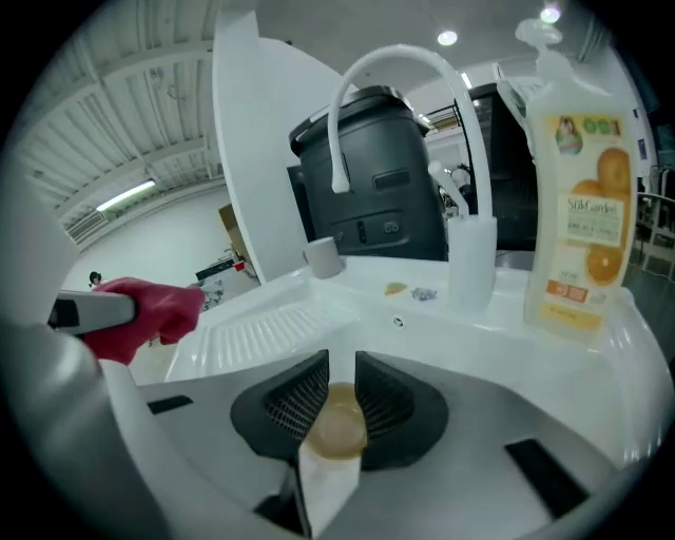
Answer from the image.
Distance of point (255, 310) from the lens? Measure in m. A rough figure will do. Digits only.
0.38
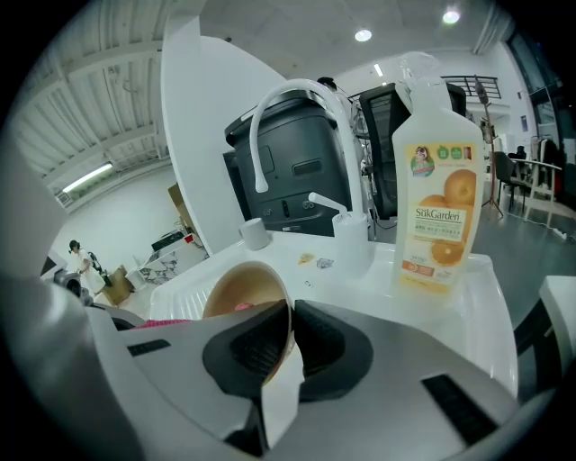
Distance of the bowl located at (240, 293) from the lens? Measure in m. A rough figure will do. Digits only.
0.14
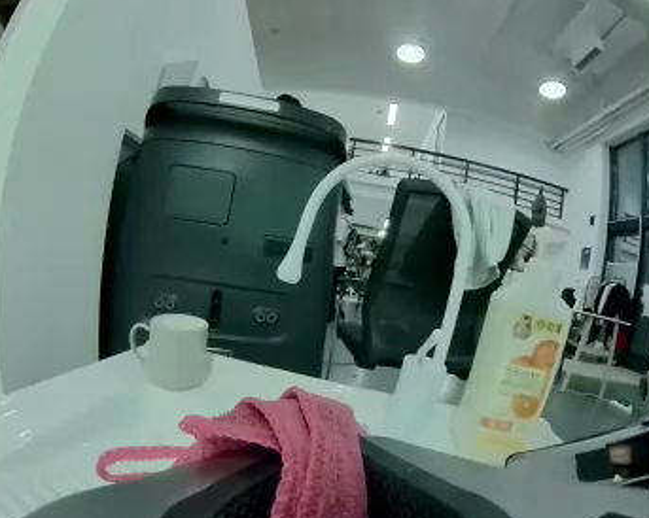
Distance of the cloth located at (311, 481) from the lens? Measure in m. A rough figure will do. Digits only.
0.07
